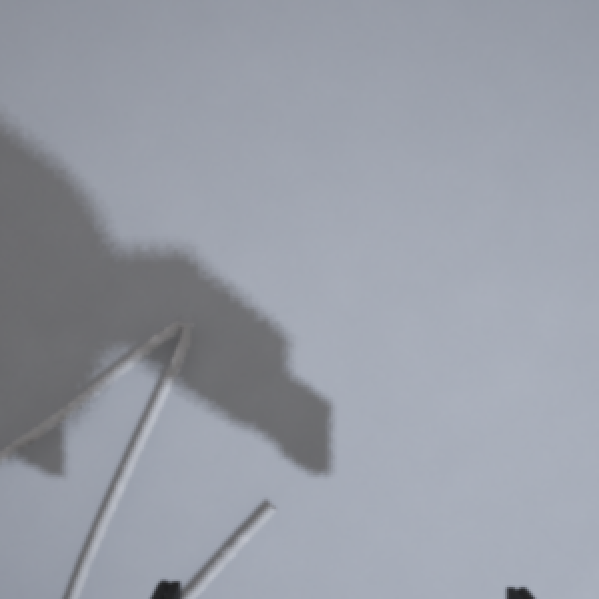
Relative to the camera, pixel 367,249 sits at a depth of 23.6 centimeters.
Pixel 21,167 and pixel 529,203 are 17.3 centimeters apart.
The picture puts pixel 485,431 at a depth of 23.6 centimeters.
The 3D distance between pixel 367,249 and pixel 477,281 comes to 3.9 centimeters.
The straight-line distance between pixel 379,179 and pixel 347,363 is 6.4 centimeters.
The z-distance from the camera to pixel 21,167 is 23.4 centimeters.
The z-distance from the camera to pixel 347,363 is 23.5 centimeters.
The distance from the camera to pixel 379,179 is 23.7 centimeters.
